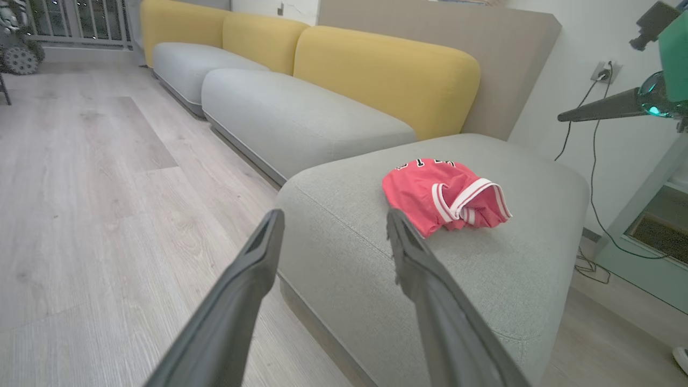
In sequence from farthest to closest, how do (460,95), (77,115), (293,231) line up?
(77,115), (460,95), (293,231)

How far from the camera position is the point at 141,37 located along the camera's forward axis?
2668 millimetres

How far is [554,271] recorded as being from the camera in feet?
1.446

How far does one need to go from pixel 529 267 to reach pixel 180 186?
114.0 cm

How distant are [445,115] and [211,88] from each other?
48.53 inches

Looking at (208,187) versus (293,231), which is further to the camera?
(208,187)

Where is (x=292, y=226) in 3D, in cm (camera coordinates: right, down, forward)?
(-10.5, 8.8, 55.2)

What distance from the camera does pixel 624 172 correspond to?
1.099 metres

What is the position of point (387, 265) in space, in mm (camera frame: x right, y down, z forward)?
(71, 128, 416)

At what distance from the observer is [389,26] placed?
59.69 inches

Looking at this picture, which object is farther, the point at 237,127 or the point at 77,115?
the point at 77,115

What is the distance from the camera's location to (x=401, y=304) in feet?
1.290

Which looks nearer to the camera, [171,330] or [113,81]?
[171,330]

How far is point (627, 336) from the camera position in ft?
2.562

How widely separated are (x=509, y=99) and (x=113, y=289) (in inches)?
60.82

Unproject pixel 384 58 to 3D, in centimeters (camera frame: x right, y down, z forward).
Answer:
(20.9, -61.9, 129.0)

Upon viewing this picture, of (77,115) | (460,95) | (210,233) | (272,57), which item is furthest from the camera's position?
(272,57)

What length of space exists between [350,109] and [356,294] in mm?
868

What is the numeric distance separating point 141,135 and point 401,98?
4.449 ft

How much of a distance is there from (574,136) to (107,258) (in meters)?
1.835

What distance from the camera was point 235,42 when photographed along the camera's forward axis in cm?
234.2

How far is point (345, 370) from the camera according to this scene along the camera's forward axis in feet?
1.866

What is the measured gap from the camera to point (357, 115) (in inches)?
42.49
